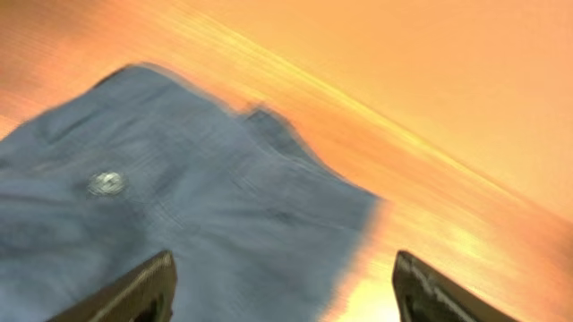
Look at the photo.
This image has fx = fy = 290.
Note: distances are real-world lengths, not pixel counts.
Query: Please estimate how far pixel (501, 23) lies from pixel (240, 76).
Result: About 34.1 cm
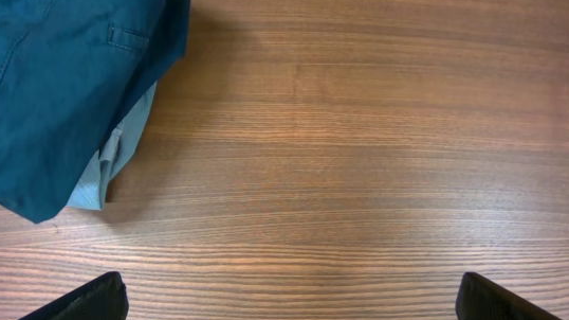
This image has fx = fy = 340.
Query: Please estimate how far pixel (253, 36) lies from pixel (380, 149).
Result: About 21.3 cm
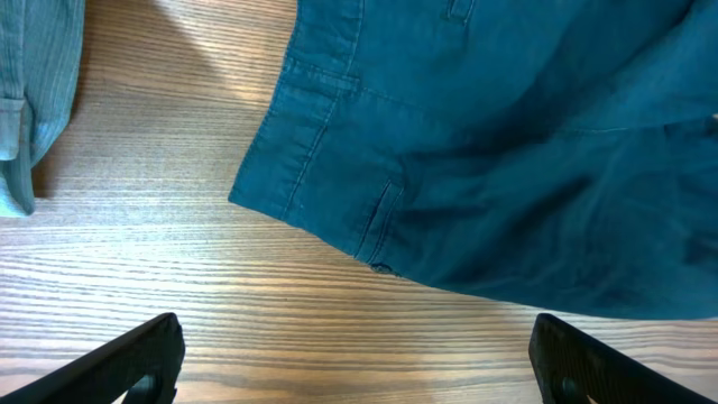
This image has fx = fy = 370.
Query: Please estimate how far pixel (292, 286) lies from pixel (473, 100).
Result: About 20.4 cm
